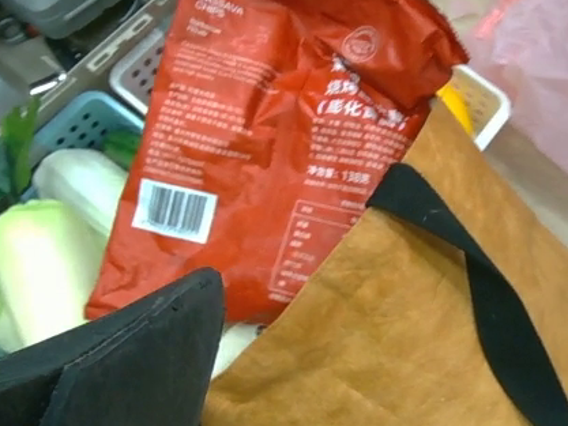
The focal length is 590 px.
Depth estimate for the black strap near (499, 297), please. Answer in centimeters. Format: JSON
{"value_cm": 30.4}

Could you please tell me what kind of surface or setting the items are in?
A cluttered area with plastic baskets

The surface at (33, 192) — depth (centimeters)? Format: JSON
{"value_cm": 56.1}

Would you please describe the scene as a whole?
A red snack packet with white printing and a barcode lies over a cluttered group of plastic baskets, with pale green vegetables to the left. A brown bag with a black strap fills the lower right. A dark gripper part reaches in from the lower left.

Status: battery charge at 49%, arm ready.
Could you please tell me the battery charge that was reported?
The reported battery charge is 49%.

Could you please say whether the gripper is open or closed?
I can't tell for certain, because only a dark part of the gripper is clearly visible at the lower left.

camera to the surface at (361, 55) distance pls
Answer in centimeters. Format: JSON
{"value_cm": 36.4}

